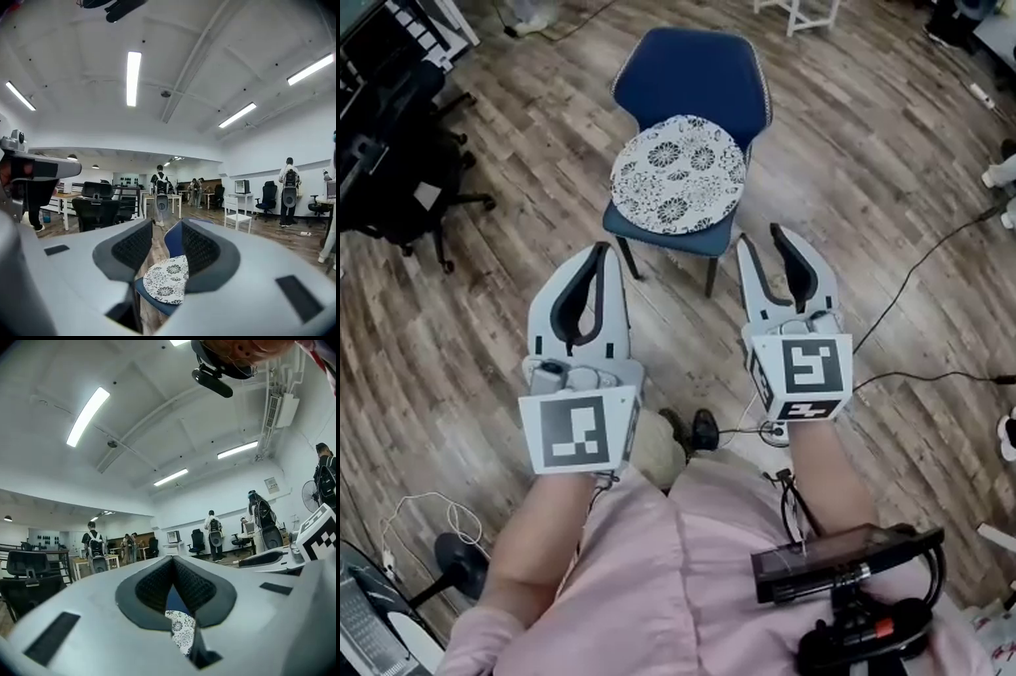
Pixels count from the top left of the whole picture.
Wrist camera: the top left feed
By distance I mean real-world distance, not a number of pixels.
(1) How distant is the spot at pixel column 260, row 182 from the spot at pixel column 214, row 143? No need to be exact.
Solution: About 226 cm, straight-line.
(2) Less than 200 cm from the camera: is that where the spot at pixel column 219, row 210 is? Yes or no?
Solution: No
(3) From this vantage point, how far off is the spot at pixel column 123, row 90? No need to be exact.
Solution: I'd say 205 cm.
